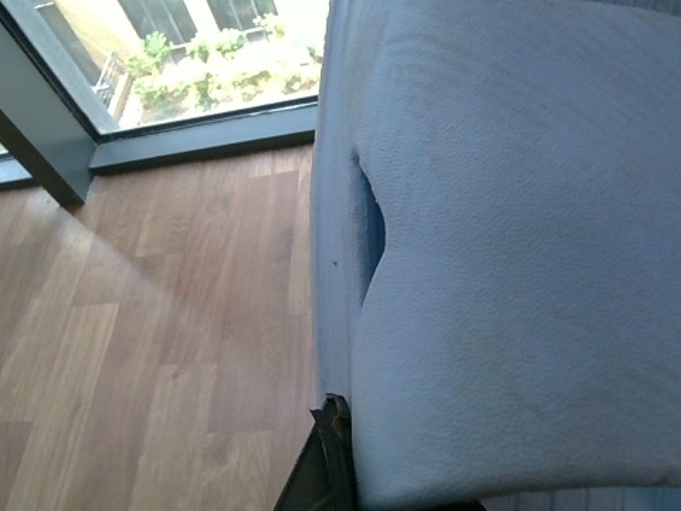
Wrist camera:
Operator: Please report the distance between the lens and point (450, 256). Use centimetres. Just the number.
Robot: 7.3
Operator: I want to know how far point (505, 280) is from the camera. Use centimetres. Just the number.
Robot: 7.1
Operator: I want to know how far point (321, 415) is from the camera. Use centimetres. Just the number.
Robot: 7.9
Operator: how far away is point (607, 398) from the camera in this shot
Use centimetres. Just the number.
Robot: 6.6
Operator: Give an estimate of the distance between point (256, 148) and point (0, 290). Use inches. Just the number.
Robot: 22.1
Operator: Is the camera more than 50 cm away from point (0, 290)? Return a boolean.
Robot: true
